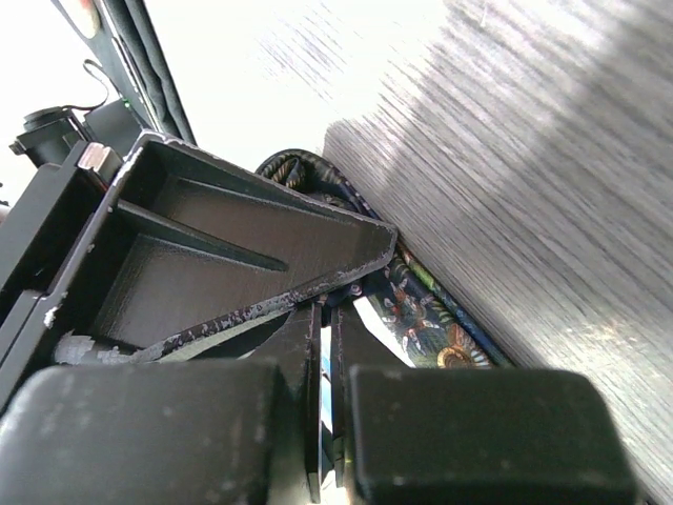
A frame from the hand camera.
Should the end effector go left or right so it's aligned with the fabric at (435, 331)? Right
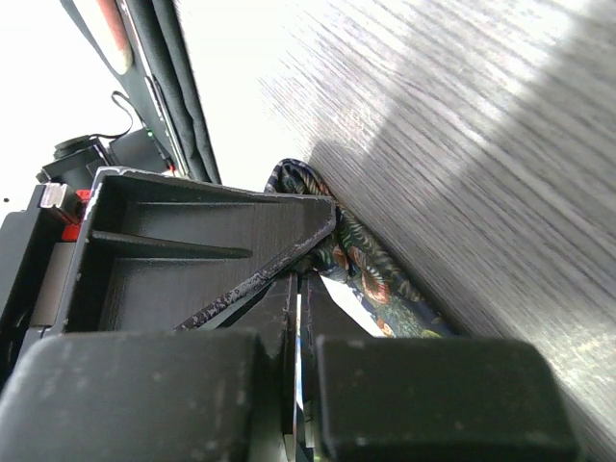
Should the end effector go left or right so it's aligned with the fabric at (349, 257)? Right
